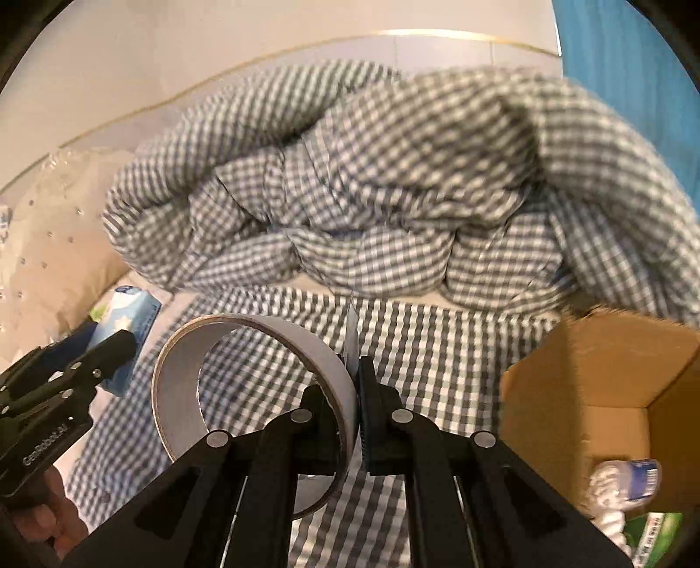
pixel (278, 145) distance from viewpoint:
42.5 cm.
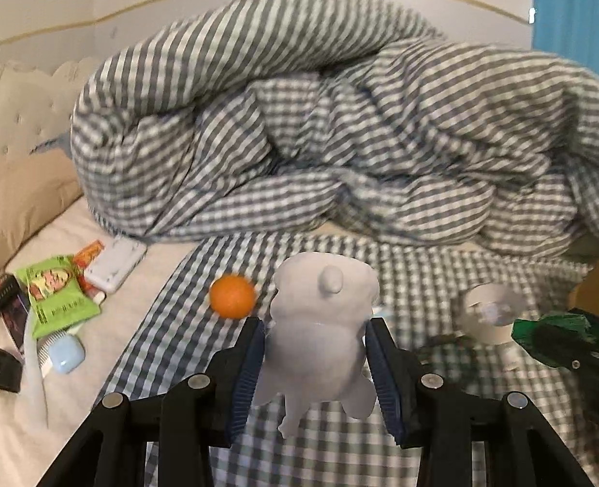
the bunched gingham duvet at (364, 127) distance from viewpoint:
39.7 cm.
